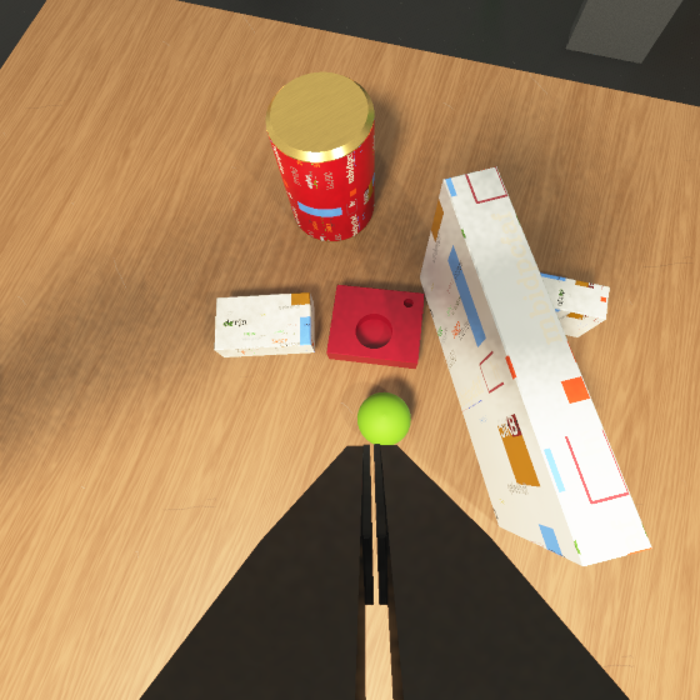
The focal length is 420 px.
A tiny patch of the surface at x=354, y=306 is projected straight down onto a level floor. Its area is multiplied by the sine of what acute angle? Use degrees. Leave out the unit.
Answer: 90
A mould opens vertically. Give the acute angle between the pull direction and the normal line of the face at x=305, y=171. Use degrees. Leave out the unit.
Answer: 90
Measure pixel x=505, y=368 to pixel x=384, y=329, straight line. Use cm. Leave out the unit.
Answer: 14
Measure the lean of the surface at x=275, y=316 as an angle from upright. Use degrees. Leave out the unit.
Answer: 90
